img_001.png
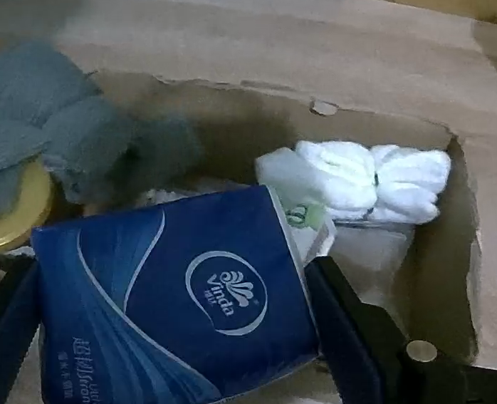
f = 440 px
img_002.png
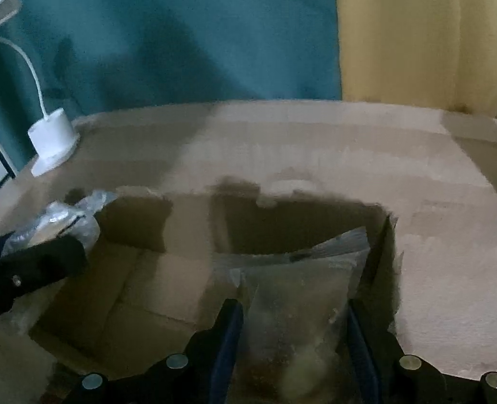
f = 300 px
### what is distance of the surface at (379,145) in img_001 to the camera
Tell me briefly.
Looks like 20.9 cm.

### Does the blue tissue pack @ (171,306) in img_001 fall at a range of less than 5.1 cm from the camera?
No.

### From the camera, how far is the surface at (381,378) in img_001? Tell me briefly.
Depth: 7.8 cm.

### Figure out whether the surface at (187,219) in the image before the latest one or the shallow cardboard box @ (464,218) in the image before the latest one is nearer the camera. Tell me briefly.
It's the surface at (187,219) in the image before the latest one.

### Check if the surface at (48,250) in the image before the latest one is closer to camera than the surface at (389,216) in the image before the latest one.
Yes.

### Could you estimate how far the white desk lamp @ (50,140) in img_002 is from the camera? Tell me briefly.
Roughly 44.5 cm from the viewpoint.

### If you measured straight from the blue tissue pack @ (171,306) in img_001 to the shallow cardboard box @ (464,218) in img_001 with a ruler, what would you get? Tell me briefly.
About 12.9 cm apart.

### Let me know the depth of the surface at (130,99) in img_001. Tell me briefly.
Somewhere near 22.4 cm.

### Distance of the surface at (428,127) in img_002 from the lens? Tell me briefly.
About 30.9 cm from the camera.

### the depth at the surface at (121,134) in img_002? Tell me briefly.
Its depth is about 46.5 cm.

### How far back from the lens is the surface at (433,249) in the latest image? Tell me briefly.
About 19.0 cm.

